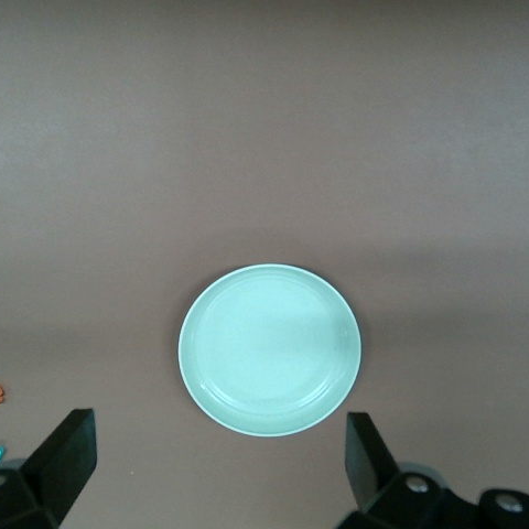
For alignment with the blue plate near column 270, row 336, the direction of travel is right.
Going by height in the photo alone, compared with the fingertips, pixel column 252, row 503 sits lower.
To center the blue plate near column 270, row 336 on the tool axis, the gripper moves 1.3 inches right and 2.2 inches down.
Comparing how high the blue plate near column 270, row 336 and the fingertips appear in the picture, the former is higher.
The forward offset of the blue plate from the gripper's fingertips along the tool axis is 12.3 inches.
